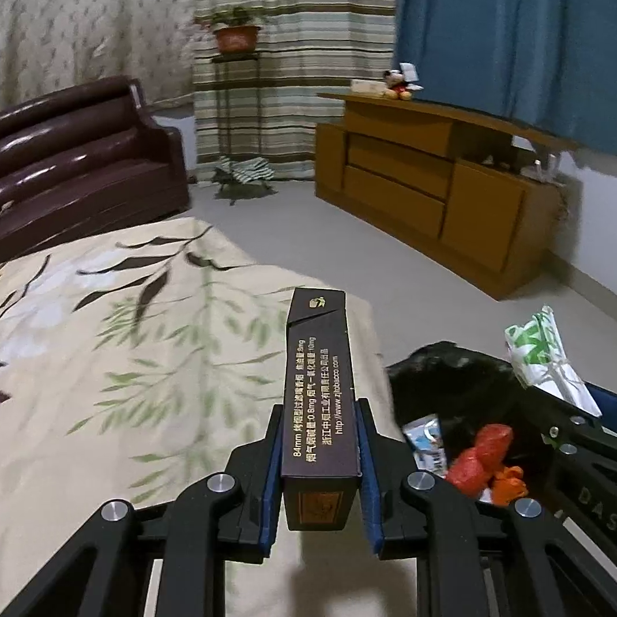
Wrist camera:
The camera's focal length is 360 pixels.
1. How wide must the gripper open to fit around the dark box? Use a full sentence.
In reality, the dark box is 21 mm wide.
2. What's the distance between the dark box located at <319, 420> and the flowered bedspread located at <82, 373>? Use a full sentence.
distance from the dark box located at <319, 420> to the flowered bedspread located at <82, 373> is roughly 198 mm
